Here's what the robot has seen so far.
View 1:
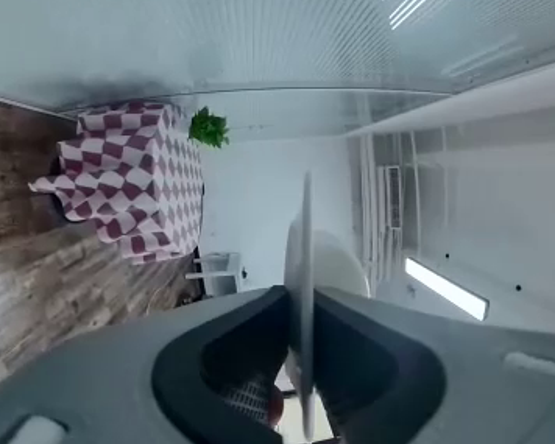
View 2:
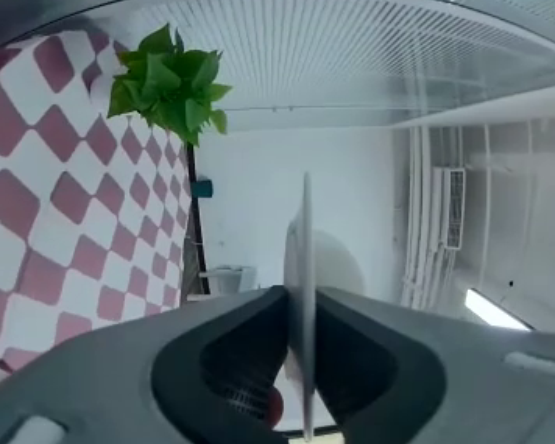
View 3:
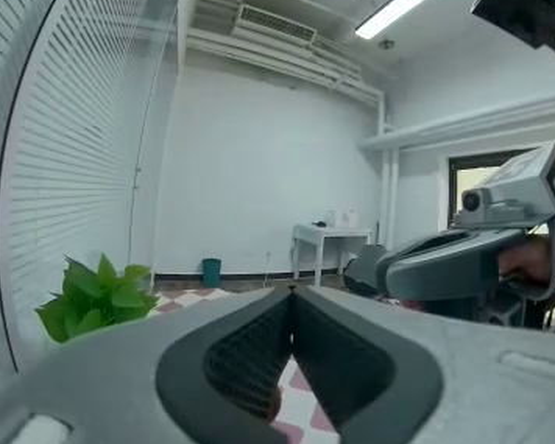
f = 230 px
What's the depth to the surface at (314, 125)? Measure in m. 3.22 metres
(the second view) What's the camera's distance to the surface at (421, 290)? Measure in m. 2.77 metres
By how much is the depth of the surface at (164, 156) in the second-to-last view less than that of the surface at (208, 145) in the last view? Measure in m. 1.93 metres
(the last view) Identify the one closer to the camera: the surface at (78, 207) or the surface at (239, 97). the surface at (78, 207)
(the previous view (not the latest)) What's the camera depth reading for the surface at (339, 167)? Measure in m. 2.77 metres
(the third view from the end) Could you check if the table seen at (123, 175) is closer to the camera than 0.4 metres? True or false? false
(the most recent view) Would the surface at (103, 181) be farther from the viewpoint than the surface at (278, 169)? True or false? false
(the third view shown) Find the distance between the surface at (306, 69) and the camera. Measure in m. 2.59 metres
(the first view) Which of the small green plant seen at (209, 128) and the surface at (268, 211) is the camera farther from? the surface at (268, 211)
